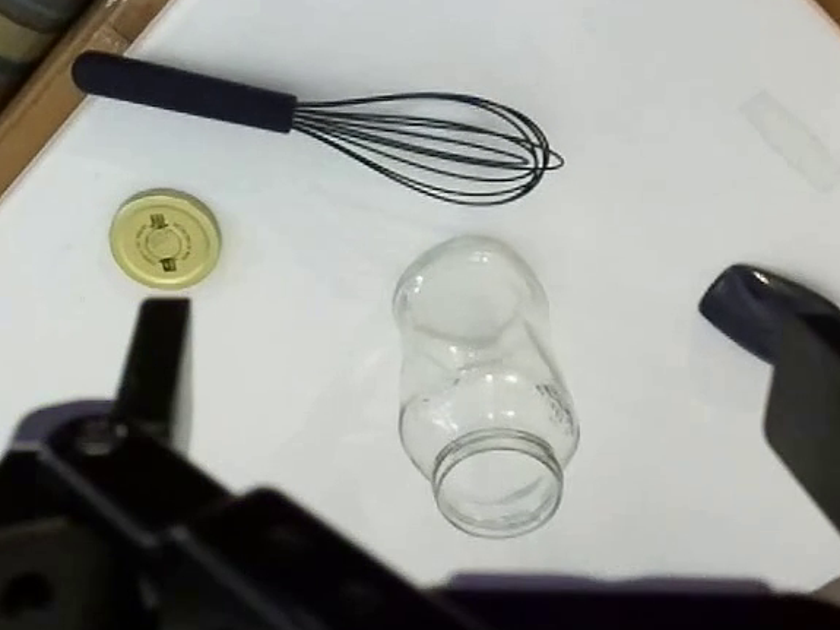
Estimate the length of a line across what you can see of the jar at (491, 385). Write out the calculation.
Physical size ≈ 8.3 cm
Edge pixels: (399, 409), (557, 368)
Apparent size = √((557 - 399)² + (409 - 368)²) = 163 px
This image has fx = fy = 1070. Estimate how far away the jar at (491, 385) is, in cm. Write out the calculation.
Distance = focal length × physical size / apparent size = 1070 × 8.3 / 163 = 54.5 cm
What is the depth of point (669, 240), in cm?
62.9
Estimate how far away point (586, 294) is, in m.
0.65
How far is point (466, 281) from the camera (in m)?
0.64
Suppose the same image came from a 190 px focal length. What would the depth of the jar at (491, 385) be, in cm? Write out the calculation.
Distance = focal length × physical size / apparent size = 190 × 8.3 / 163 = 9.7 cm
